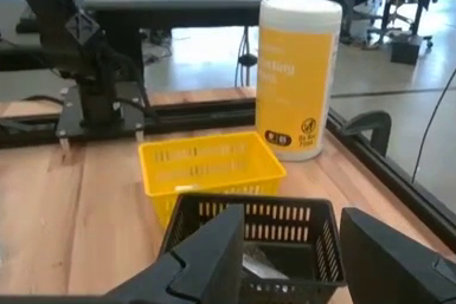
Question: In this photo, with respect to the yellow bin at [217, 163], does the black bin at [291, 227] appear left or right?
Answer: right

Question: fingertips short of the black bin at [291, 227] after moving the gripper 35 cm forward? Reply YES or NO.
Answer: NO

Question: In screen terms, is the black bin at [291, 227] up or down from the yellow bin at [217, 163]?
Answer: down

